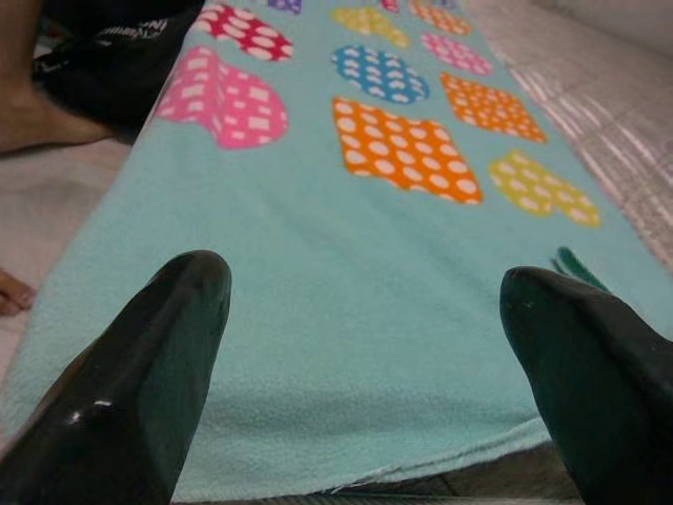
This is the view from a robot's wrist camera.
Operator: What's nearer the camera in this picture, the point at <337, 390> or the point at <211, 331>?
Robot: The point at <211, 331>.
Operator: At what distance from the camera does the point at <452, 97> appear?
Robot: Approx. 55.0 cm.
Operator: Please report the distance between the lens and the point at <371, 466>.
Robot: Approx. 21.9 cm.
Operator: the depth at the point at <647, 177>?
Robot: Approx. 59.2 cm.
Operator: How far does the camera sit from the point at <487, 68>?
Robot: Approx. 68.5 cm.
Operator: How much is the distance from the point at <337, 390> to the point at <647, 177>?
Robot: Approx. 59.7 cm.
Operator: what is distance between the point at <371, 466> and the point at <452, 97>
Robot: Approx. 47.2 cm.
